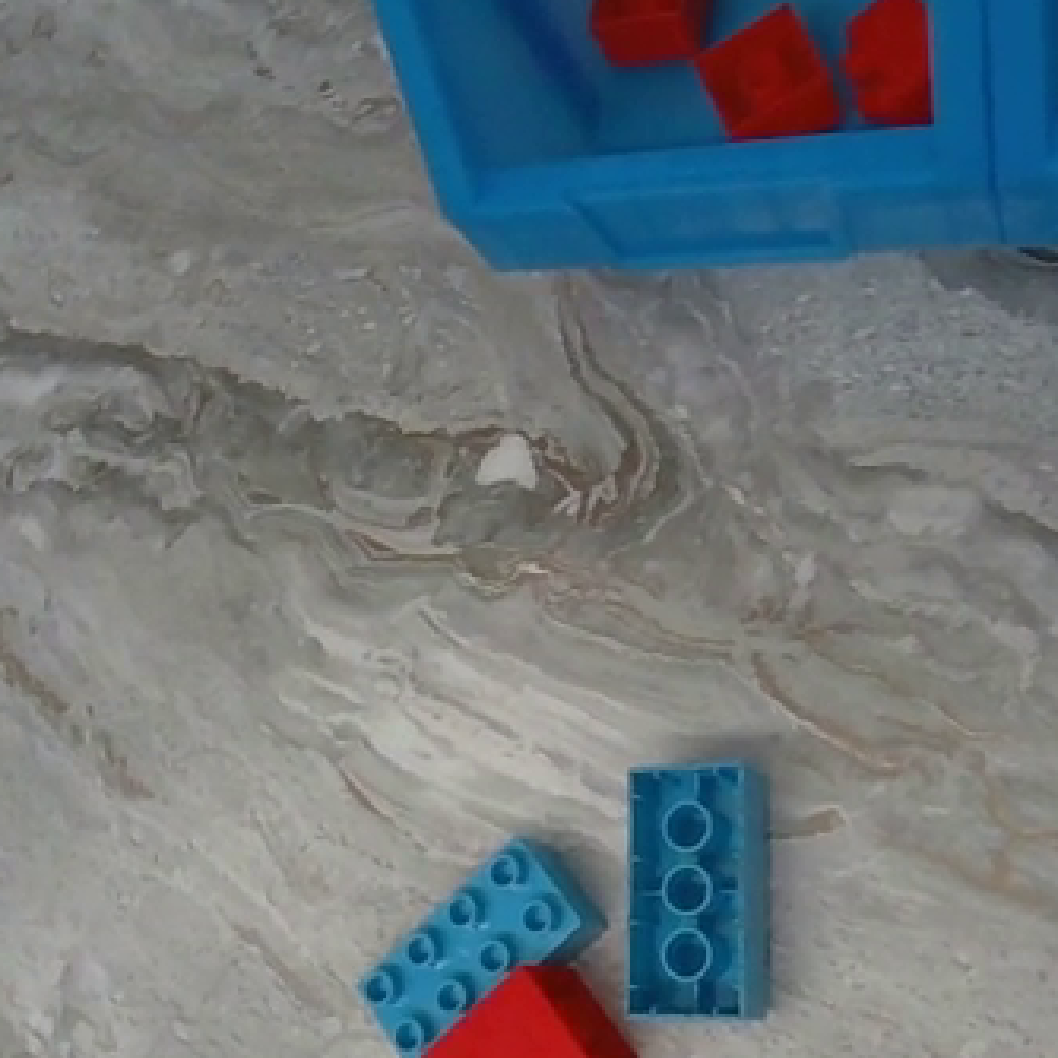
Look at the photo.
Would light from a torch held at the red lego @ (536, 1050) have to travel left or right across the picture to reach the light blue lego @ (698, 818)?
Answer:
right
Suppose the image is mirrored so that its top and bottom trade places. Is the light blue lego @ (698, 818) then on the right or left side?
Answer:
right
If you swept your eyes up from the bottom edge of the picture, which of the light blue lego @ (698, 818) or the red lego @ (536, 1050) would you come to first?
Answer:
the red lego
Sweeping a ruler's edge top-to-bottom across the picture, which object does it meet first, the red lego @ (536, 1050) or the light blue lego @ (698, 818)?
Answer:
the light blue lego
